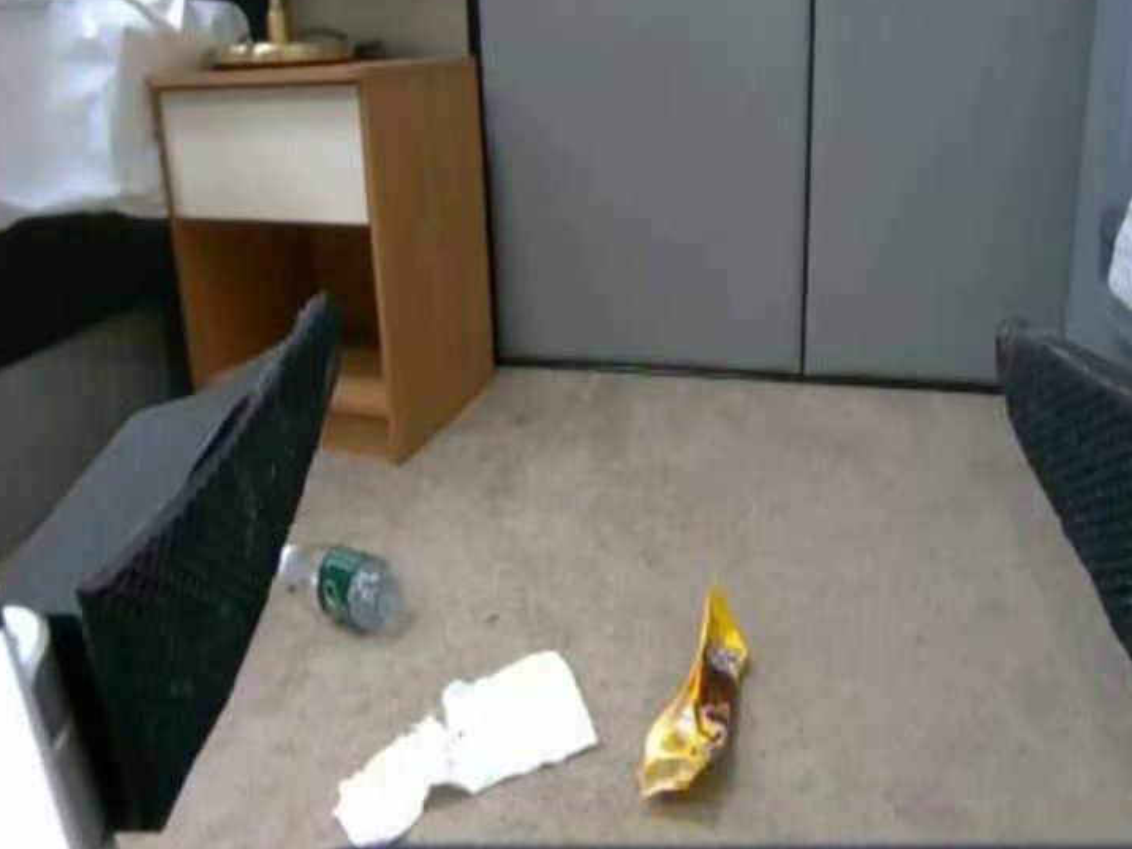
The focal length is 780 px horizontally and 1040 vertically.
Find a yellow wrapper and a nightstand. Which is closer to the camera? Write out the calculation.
Yellow wrapper: at (690, 734), depth ≈ 64.9 cm
Nightstand: at (321, 177), depth ≈ 103.5 cm
Comparison: 64.9 < 103.5
Closer: yellow wrapper
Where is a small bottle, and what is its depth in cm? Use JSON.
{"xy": [353, 584], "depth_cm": 78.5}
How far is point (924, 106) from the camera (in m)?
1.180
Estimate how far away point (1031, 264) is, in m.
1.203
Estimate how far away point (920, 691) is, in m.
0.710
